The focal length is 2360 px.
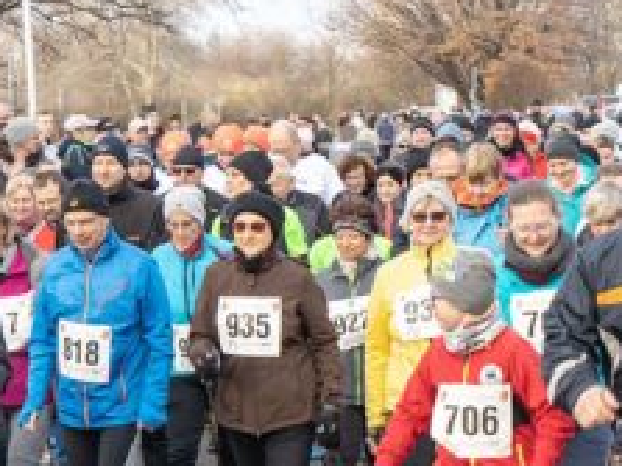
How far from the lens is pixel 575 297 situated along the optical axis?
7.25 meters

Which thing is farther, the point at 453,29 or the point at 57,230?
the point at 453,29

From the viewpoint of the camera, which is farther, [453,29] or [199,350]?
[453,29]

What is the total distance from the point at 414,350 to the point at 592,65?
230ft

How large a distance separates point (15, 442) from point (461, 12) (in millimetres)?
51712

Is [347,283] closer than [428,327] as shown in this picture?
No

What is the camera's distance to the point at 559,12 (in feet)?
205

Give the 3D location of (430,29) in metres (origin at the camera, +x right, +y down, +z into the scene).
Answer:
(3.20, -5.42, 63.16)

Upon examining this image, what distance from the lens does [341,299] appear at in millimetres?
11582

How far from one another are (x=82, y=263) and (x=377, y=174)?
650cm

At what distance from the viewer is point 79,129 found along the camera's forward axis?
2069 cm

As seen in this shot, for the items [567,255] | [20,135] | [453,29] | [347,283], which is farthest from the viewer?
[453,29]

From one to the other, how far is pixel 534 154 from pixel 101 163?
19.6 feet

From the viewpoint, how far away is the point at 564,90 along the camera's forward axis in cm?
7058

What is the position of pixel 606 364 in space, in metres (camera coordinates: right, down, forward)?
(0.91, 0.41, 7.30)

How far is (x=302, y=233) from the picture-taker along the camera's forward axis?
48.7ft

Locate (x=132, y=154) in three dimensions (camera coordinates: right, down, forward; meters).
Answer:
(-1.28, -0.56, 16.90)

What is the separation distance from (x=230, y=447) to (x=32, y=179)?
309 centimetres

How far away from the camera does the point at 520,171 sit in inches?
704

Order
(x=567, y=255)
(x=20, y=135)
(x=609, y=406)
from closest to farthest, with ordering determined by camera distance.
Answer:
(x=609, y=406) < (x=567, y=255) < (x=20, y=135)

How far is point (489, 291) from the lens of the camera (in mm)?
7809

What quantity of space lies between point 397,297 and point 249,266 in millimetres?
813

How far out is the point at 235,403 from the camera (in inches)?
390
